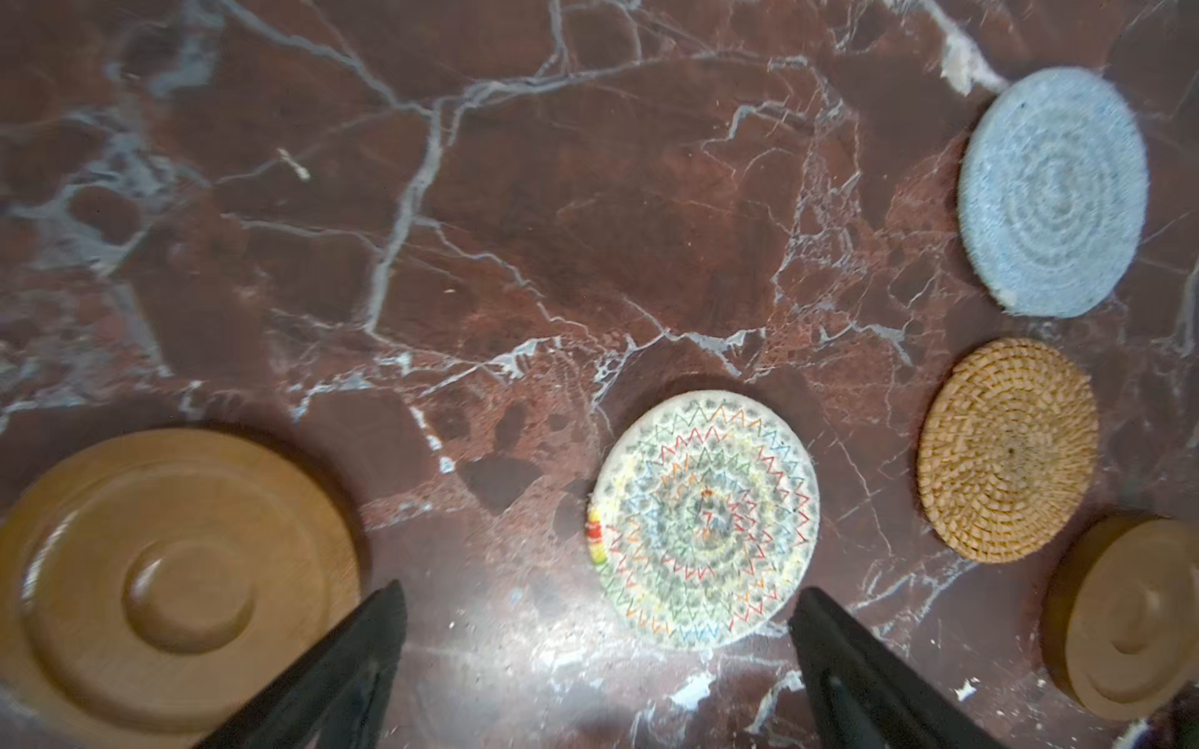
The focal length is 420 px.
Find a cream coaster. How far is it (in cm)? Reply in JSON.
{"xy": [704, 518], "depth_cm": 18.0}
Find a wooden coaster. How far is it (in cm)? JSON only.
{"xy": [175, 584], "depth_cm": 14.7}
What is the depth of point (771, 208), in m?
0.180
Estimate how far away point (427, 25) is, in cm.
15.0
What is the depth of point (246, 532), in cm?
14.6
